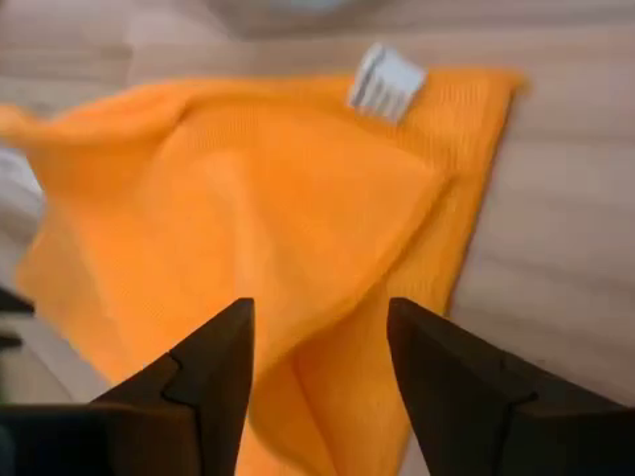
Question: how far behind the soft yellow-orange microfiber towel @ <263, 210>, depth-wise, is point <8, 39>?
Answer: 240 millimeters

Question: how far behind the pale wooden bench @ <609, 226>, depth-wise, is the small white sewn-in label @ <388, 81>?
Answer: 30 millimeters

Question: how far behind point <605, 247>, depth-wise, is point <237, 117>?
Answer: 72 millimeters

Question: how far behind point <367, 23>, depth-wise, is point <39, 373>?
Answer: 141 millimeters

